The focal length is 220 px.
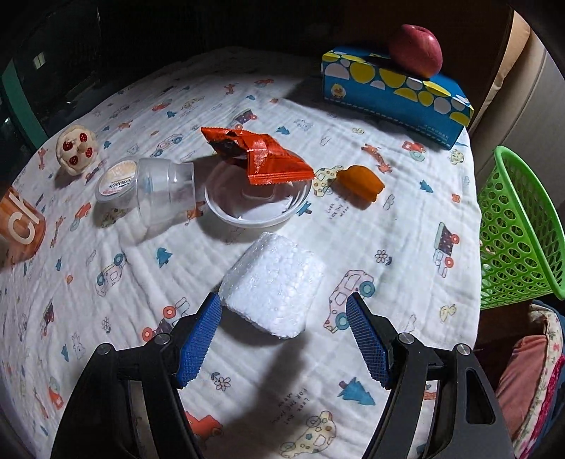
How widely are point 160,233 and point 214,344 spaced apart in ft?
0.36

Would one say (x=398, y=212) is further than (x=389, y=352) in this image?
Yes

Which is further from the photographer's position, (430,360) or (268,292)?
(268,292)

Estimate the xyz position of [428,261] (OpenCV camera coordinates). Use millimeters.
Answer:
(129, 18, 160)

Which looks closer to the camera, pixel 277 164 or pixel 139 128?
pixel 277 164

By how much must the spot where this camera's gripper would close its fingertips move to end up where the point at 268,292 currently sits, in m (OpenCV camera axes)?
(-0.008, -0.005, -0.008)

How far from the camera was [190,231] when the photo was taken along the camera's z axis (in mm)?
181

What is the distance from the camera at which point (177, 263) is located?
0.548 ft

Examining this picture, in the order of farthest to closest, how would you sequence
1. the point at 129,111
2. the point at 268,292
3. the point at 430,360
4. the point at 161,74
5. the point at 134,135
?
1. the point at 161,74
2. the point at 129,111
3. the point at 134,135
4. the point at 268,292
5. the point at 430,360

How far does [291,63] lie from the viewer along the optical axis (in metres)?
0.39

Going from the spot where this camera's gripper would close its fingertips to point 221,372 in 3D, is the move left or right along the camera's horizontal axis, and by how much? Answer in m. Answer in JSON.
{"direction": "left", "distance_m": 0.042}

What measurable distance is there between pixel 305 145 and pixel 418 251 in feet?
0.54

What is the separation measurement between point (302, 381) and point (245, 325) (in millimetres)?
56

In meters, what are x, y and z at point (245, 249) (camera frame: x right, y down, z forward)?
(-0.029, 0.007, 0.173)

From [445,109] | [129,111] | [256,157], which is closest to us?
[256,157]

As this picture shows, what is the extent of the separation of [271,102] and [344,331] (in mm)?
311

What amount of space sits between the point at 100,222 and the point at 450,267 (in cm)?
36.8

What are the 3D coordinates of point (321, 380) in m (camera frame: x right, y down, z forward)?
(0.027, 0.096, 0.125)

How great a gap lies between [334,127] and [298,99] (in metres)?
0.09

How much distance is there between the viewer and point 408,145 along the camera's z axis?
0.23 meters

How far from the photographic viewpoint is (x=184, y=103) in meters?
0.30

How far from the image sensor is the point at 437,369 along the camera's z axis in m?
0.06

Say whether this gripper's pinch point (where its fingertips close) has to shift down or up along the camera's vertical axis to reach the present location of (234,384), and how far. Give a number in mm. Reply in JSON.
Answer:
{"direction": "down", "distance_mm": 65}

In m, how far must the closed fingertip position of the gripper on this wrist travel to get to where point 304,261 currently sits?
0.03

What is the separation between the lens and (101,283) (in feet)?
0.51

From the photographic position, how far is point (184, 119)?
0.27m

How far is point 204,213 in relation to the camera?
19.0 centimetres
